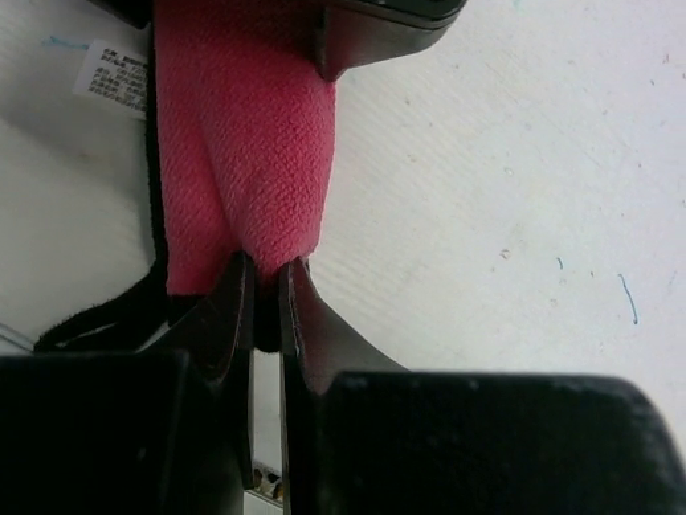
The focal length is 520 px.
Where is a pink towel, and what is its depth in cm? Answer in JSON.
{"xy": [245, 107], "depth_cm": 13.8}
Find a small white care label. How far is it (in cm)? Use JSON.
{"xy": [113, 72], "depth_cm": 16.9}
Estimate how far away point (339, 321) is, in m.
0.10
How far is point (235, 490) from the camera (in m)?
0.07
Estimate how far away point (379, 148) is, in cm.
20.1
